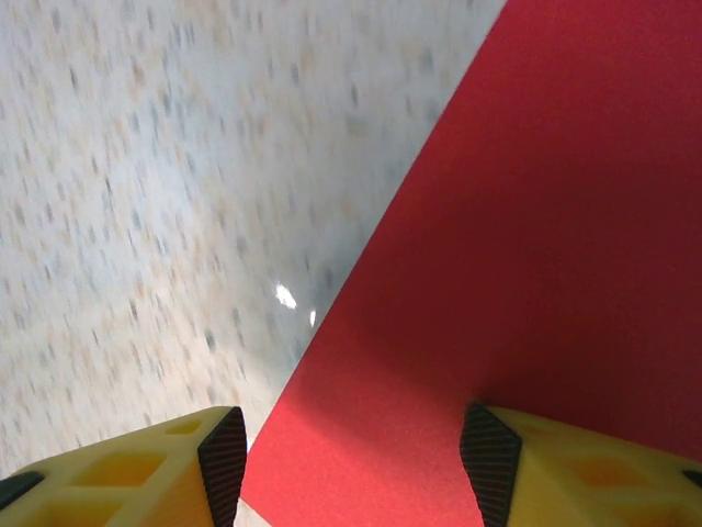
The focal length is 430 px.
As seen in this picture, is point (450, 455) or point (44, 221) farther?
point (44, 221)

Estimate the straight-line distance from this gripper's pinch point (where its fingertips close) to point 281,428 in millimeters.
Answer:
27

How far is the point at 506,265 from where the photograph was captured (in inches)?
3.23

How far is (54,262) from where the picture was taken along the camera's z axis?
0.13 metres

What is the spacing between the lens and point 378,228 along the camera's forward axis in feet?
0.30

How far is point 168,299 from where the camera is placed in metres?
0.12

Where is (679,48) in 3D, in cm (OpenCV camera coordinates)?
(5.1, -3.4, 6.7)

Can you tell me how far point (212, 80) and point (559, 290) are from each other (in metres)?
0.09

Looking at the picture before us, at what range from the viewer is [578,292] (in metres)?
0.08

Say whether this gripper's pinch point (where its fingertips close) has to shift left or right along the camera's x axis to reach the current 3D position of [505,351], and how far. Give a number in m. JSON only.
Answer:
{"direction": "right", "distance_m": 0.029}

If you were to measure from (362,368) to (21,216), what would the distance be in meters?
0.12

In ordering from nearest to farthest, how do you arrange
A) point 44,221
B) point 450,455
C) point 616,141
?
point 616,141 → point 450,455 → point 44,221

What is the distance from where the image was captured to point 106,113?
114mm

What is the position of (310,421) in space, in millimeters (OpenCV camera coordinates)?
(-10, 38, 106)

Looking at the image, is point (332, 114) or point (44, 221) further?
point (44, 221)

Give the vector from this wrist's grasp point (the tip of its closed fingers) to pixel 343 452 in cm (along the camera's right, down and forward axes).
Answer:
(-0.4, 1.1, 1.2)

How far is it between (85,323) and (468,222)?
12.1 cm

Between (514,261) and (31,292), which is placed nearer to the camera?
(514,261)

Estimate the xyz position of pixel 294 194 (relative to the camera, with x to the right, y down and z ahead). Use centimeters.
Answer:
(-1.3, -1.7, 9.7)

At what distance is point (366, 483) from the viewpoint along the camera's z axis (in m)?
0.10

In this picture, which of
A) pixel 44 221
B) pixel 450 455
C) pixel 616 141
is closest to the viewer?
pixel 616 141

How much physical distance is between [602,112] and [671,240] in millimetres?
25

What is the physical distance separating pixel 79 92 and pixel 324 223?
8.0 cm

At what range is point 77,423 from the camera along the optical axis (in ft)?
0.48

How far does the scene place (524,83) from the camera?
75mm

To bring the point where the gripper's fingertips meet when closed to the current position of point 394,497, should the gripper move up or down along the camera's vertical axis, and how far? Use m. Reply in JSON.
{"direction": "down", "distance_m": 0.020}
